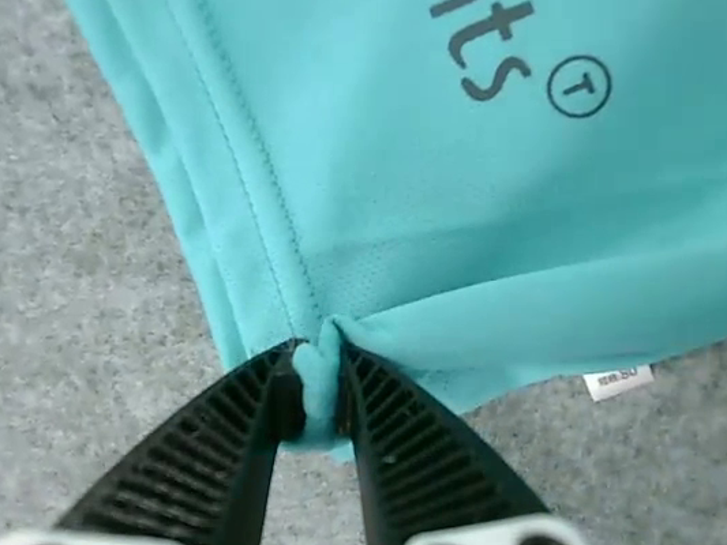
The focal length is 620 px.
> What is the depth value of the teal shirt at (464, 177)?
About 13.3 cm.
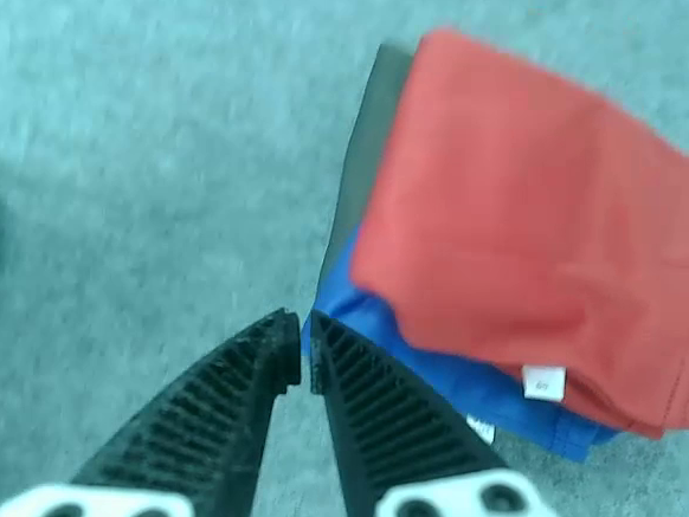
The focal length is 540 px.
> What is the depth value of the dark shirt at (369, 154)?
About 27.7 cm.
